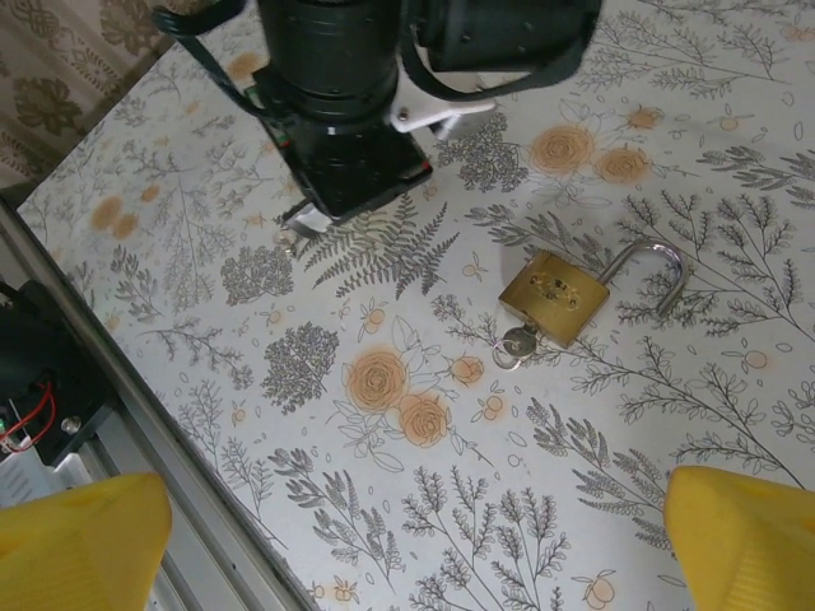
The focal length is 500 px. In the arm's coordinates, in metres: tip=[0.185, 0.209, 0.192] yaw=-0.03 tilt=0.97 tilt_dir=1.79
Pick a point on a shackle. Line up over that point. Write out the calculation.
Shackle: at (678, 262)
Going straight down, the gripper lands at: (540, 536)
Offset right in the picture ≈ 0.094 m
Offset up in the picture ≈ 0.135 m
Picture right, in the arm's axes = (cos(yaw), sin(yaw)) = (cos(-0.03), sin(-0.03)) = (1.000, -0.030)
Picture up, in the arm's axes = (-sin(yaw), cos(yaw)) = (0.030, 1.000)
Move = offset right × picture right + offset up × picture up = 0.094 × (1.000, -0.030) + 0.135 × (0.030, 1.000) = (0.098, 0.132) m
Target = tip + move = (0.185, 0.209) + (0.098, 0.132) = (0.283, 0.341) m
Distance to move = √(0.098² + 0.132²) = 0.164 m
Lined up already (within 0.02 m)? 0.164 ≥ 0.02, so no
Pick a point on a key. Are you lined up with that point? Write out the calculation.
Key: at (516, 344)
Going straight down, the gripper lands at: (540, 536)
Offset right in the picture ≈ 0.001 m
Offset up in the picture ≈ 0.098 m
Picture right, in the arm's axes = (cos(yaw), sin(yaw)) = (cos(-0.03), sin(-0.03)) = (1.000, -0.030)
Picture up, in the arm's axes = (-sin(yaw), cos(yaw)) = (0.030, 1.000)
Move = offset right × picture right + offset up × picture up = 0.001 × (1.000, -0.030) + 0.098 × (0.030, 1.000) = (0.004, 0.098) m
Target = tip + move = (0.185, 0.209) + (0.004, 0.098) = (0.189, 0.307) m
Distance to move = √(0.004² + 0.098²) = 0.098 m
Lined up (within 0.02 m)? 0.098 ≥ 0.02, so no
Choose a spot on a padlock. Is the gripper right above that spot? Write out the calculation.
Padlock: at (552, 301)
Going straight down, the gripper lands at: (540, 536)
Offset right in the picture ≈ 0.025 m
Offset up in the picture ≈ 0.117 m
Picture right, in the arm's axes = (cos(yaw), sin(yaw)) = (cos(-0.03), sin(-0.03)) = (1.000, -0.030)
Picture up, in the arm's axes = (-sin(yaw), cos(yaw)) = (0.030, 1.000)
Move = offset right × picture right + offset up × picture up = 0.025 × (1.000, -0.030) + 0.117 × (0.030, 1.000) = (0.029, 0.116) m
Target = tip + move = (0.185, 0.209) + (0.029, 0.116) = (0.214, 0.325) m
Distance to move = √(0.029² + 0.116²) = 0.120 m
Lined up (within 0.02 m)? 0.120 ≥ 0.02, so no
